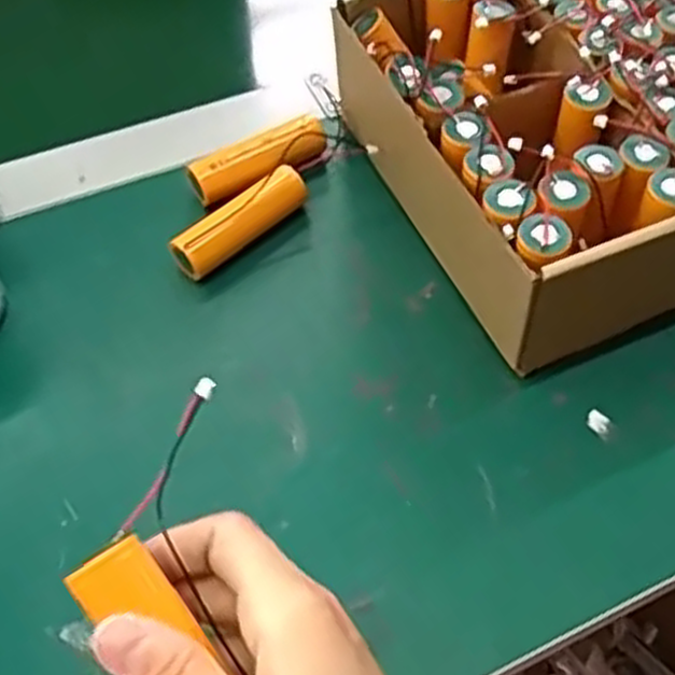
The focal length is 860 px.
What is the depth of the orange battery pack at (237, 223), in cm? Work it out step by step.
Edges: (178, 266), (302, 178)
True size ~ 7.4 cm
Size in the image = sqrt((302 - 178)**2 + (266 - 178)**2) = 152 px
Distance = focal length * true size / size in the image = 860 * 7.4 / 152 = 41.9 cm
